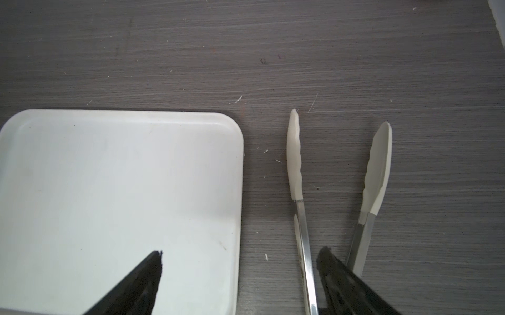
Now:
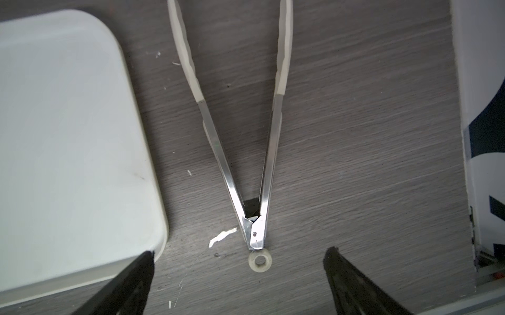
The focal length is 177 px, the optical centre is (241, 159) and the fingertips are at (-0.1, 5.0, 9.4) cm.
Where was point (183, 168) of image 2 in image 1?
[261, 250]
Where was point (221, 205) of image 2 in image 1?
[289, 303]
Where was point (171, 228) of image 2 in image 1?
[236, 309]
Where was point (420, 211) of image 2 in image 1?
out of view
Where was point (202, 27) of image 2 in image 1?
[304, 140]
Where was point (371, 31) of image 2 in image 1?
[460, 176]
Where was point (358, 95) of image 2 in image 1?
[448, 231]
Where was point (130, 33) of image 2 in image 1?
[249, 132]
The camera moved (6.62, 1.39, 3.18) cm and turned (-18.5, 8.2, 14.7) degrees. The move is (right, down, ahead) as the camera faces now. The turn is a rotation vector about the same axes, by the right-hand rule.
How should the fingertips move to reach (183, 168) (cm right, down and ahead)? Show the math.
In image 1: (261, 250)
Lens distortion: small
Corrected for the turn = (261, 250) rotated by (18.5, -8.2, -14.7) degrees = (248, 182)
Disparity in x = 248 − 183 = 65 px
Pixels from centre = 248 − 241 = 7 px
Depth = (focal length × move right − pixels from centre × move ahead) / disparity = (177 × 6.62 − 7 × 3.18) / 65 = (1171.74 − 22.26) / 65 = 1149.48 / 65 = 17.7 cm
Right of the camera = (x − centre x) × depth / focal length = (183 − 241) × 17.7 / 177 = -5.8 cm
Down from the camera = (y − centre y) × depth / focal length = (168 − 159) × 17.7 / 177 = 0.9 cm
From the fingertips = (right, down, depth) − fingertips = (-5.8, 0.9, 17.7) − (-0.1, 5.0, 9.4) = (-5.7, -4.1, 8.3) cm
Between the fingers? no
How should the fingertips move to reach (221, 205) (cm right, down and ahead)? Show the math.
In image 1: (289, 303)
Lens distortion: small
Corrected for the turn = (289, 303) rotated by (18.5, -8.2, -14.7) degrees = (279, 213)
Disparity in x = 279 − 221 = 58 px
Pixels from centre = 279 − 241 = 38 px
Depth = (focal length × move right − pixels from centre × move ahead) / disparity = (177 × 6.62 − 38 × 3.18) / 58 = (1171.74 − 120.84) / 58 = 1050.9 / 58 = 18.1 cm
Right of the camera ≈ -2.0 cm
Down from the camera ≈ 4.4 cm
From the fingertips = (right, down, depth) − fingertips = (-2.0, 4.4, 18.1) − (-0.1, 5.0, 9.4) = (-1.9, -0.6, 8.7) cm
Between the fingers? no
